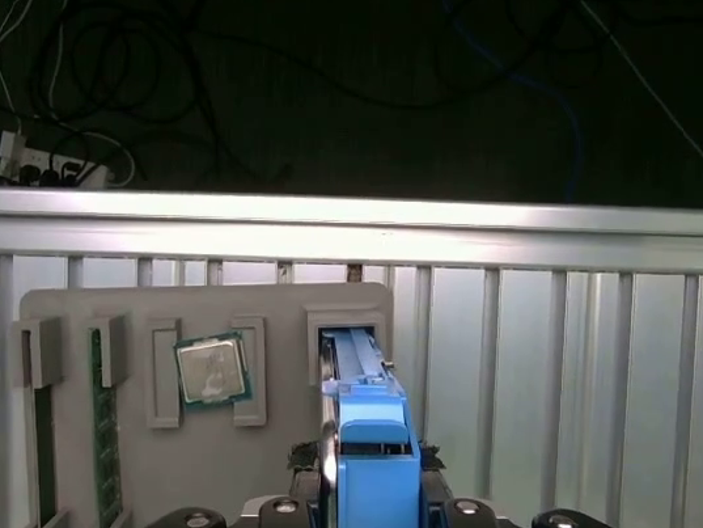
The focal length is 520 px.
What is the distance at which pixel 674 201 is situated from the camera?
1.170m

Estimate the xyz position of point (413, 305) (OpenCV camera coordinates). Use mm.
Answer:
(35, 24, 301)

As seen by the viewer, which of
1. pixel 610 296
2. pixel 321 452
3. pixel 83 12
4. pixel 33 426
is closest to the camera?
pixel 321 452

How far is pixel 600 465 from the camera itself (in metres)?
0.312

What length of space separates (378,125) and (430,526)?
105.5cm

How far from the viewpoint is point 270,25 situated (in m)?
1.082

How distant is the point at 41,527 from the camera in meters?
0.263

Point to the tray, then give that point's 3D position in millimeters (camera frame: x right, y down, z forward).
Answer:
(80, 342), at (-150, 43, 277)

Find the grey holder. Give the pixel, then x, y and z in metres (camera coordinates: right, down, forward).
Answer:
(198,463), at (-0.087, 0.113, 0.287)

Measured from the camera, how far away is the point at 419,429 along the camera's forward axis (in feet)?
0.995

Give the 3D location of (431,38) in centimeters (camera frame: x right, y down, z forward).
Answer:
(16.9, -47.8, 111.1)

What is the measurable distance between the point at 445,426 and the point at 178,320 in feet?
0.540

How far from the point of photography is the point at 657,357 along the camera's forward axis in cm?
31.3

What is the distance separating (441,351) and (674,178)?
3.652 ft

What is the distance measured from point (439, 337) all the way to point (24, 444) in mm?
247

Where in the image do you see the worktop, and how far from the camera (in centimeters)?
(591,383), 31.0 centimeters

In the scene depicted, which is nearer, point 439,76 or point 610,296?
point 610,296

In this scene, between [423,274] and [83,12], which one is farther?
[83,12]

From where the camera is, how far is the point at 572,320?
308 mm

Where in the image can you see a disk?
(377,440)

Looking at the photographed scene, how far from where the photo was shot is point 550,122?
1.141 m
